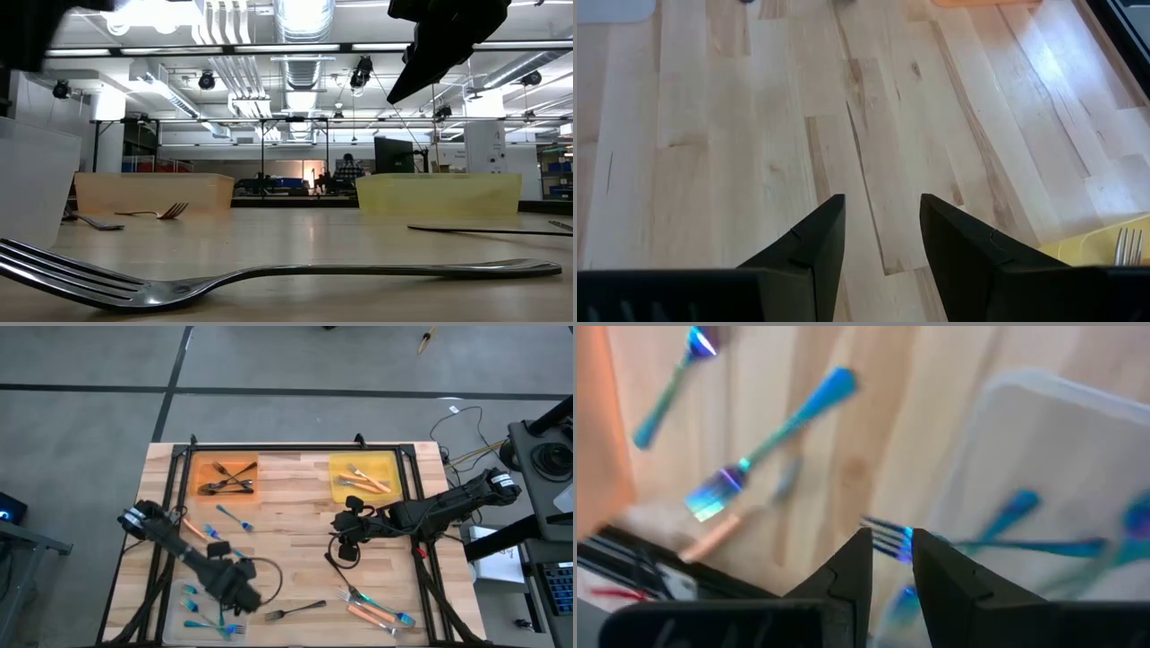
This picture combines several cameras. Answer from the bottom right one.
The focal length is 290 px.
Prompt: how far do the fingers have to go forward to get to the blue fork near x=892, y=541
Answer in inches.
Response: 5.2 inches

